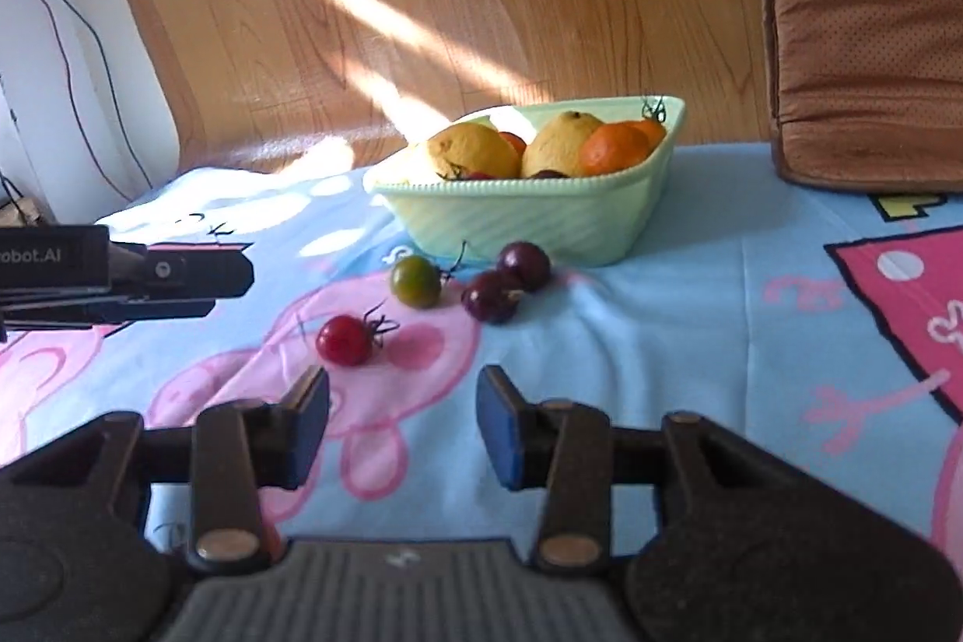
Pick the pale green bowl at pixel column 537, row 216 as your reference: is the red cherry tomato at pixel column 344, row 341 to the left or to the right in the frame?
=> left
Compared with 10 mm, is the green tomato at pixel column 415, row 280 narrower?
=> no
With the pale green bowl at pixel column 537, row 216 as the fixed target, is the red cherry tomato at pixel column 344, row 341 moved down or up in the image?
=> up
